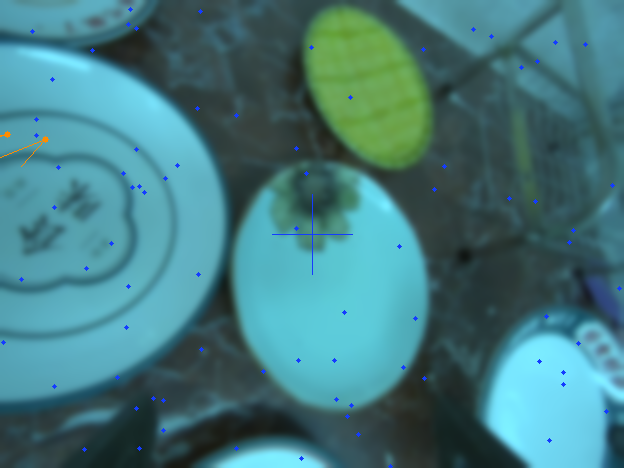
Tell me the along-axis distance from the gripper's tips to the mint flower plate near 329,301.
150mm

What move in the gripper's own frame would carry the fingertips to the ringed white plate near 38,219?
155mm left; 20mm up; 106mm forward

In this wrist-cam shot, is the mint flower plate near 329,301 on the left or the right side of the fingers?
right

